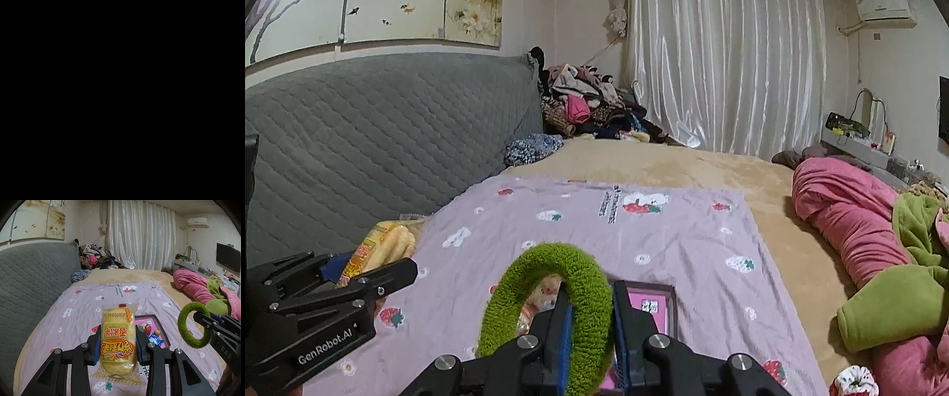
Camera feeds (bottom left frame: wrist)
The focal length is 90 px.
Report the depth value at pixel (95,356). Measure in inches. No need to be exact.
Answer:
about 3 in
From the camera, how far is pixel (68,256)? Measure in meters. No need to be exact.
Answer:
about 1.04 m
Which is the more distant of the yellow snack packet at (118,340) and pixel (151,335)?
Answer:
pixel (151,335)
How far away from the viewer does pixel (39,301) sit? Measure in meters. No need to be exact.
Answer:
about 0.51 m
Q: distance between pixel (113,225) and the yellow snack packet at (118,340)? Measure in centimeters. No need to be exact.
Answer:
about 271 cm
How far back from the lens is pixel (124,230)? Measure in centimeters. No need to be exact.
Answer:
about 189 cm
